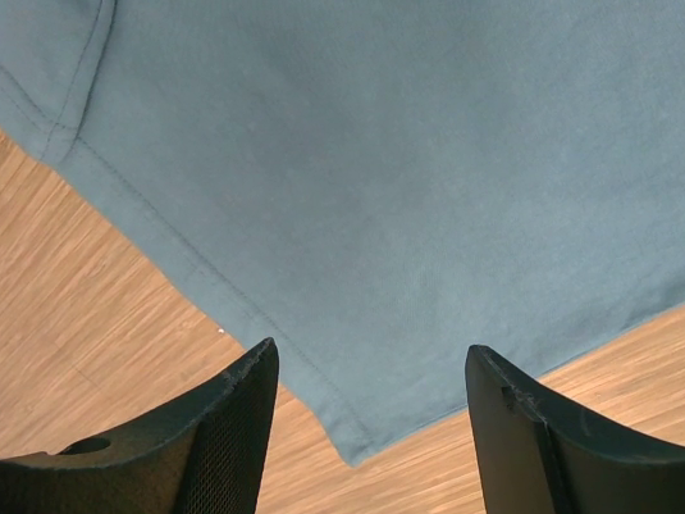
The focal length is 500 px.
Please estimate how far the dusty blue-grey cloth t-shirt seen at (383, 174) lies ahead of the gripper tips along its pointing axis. About 83 mm.
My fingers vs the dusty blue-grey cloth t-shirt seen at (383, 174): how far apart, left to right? Right by 3 mm.
